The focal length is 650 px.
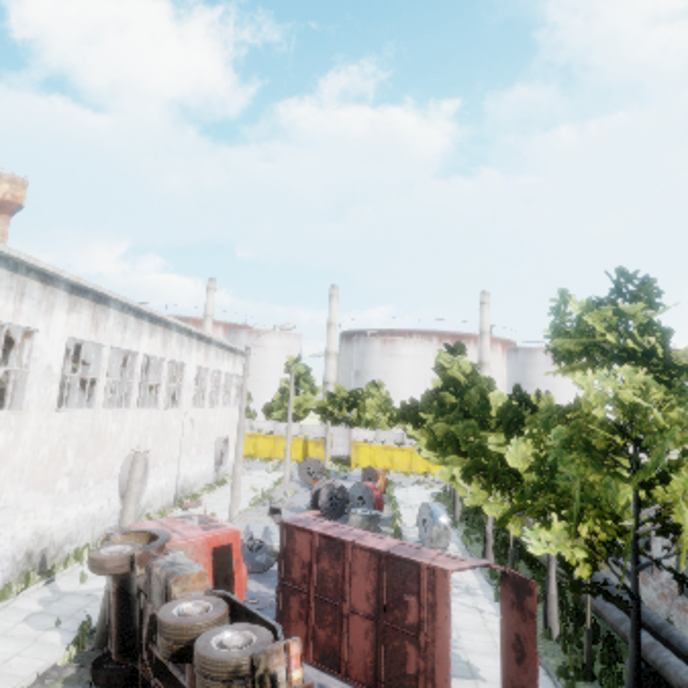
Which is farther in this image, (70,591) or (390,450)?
(390,450)

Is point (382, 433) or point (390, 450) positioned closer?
point (390, 450)

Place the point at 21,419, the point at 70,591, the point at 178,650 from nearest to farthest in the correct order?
the point at 178,650, the point at 21,419, the point at 70,591

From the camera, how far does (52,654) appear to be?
16.8 m

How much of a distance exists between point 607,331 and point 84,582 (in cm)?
1799

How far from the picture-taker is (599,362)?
55.9ft

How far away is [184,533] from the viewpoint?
16.7 meters

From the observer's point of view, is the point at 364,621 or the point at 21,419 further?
the point at 21,419

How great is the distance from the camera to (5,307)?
18.6m

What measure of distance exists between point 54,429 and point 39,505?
8.04 ft

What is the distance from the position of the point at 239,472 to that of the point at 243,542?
788cm

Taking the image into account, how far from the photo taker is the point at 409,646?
1640cm

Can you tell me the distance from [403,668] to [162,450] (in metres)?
21.9

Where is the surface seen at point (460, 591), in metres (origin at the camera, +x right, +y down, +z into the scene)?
(4.09, 8.93, 27.44)

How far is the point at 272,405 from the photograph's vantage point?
80.9 meters

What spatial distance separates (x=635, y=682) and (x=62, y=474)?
18010 mm

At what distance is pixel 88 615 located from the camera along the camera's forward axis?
18456mm

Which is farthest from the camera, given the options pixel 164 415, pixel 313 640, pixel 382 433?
pixel 382 433

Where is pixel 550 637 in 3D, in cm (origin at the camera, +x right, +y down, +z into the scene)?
(600, 860, 2283)

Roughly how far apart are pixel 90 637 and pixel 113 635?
8.97 feet

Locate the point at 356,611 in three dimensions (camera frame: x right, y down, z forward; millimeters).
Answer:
(125, 6276, 17453)

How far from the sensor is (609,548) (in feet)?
55.1

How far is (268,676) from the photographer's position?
34.7 ft
